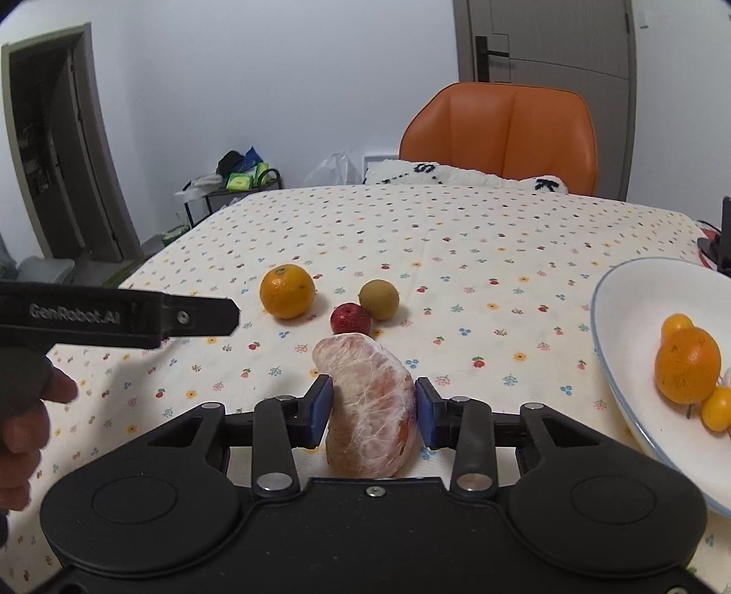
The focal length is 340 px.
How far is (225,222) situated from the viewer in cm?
42.4

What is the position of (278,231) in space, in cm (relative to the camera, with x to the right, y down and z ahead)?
(-11.0, -7.8, 36.9)

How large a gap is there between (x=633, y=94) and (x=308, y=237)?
67.57 inches

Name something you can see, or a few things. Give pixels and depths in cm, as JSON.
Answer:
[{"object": "peeled pomelo segment", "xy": [369, 406], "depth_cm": 12.2}, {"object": "white bowl", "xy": [630, 320], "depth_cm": 16.9}, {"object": "brown kiwi-like fruit", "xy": [378, 299], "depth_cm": 21.0}, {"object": "flowered tablecloth", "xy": [457, 238], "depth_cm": 31.2}, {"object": "small red apple", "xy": [350, 320], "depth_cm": 20.0}, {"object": "orange", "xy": [287, 291], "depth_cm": 21.8}]

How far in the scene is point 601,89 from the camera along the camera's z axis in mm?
1094

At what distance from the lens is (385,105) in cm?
146.0

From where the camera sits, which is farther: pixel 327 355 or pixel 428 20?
pixel 428 20

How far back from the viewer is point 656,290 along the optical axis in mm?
177

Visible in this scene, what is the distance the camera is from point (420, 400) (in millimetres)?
119

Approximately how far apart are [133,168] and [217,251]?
2.543 m

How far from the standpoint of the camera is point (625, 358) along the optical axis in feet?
0.504

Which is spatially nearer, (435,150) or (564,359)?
(564,359)

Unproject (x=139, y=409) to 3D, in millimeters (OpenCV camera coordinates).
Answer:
(-150, 68, 171)

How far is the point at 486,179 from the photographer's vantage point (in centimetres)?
64.8

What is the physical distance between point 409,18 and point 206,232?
1.478 meters

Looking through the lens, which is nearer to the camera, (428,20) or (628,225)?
(628,225)

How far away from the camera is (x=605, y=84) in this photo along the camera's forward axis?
1068mm

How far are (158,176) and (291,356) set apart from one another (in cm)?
253.7
